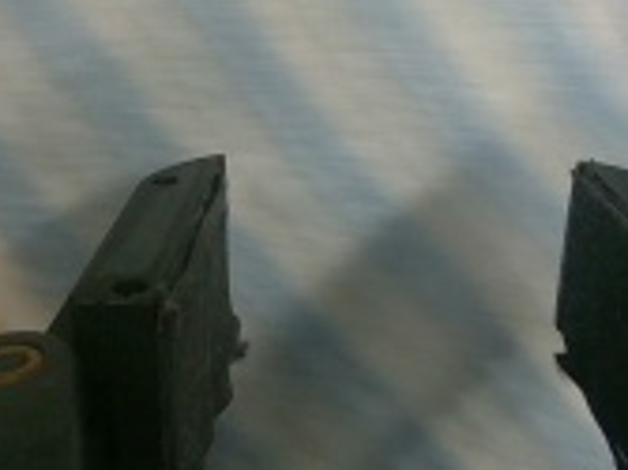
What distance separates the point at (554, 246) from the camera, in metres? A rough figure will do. around 0.14 m
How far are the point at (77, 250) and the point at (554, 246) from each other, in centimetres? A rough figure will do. around 8 cm
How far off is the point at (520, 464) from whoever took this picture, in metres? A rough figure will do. around 0.14 m
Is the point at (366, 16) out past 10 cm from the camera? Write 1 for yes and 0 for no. 1
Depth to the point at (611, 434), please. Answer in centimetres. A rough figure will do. around 9 cm
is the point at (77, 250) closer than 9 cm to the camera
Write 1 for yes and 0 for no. 0
